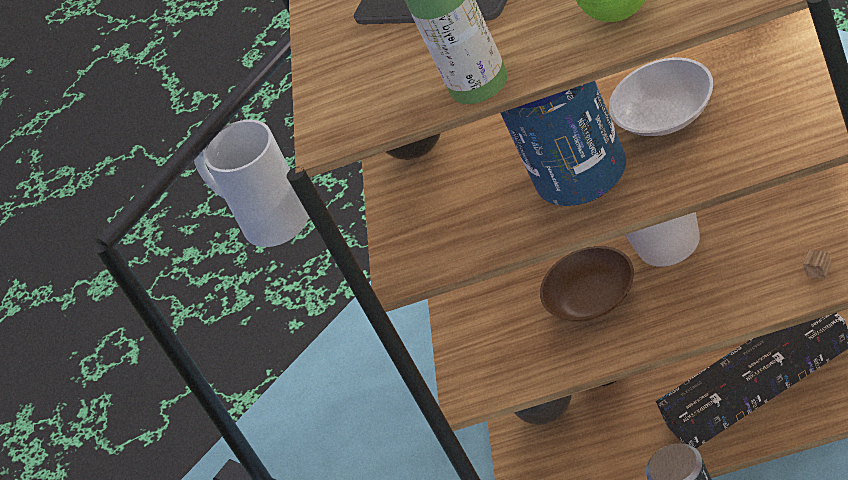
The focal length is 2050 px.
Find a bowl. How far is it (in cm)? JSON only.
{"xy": [661, 96], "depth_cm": 186.7}
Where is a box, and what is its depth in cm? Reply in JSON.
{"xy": [750, 378], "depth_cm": 201.2}
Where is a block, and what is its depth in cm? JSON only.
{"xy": [817, 264], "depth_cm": 187.5}
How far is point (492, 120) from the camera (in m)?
1.938
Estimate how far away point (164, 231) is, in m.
3.692
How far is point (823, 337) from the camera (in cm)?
202.1
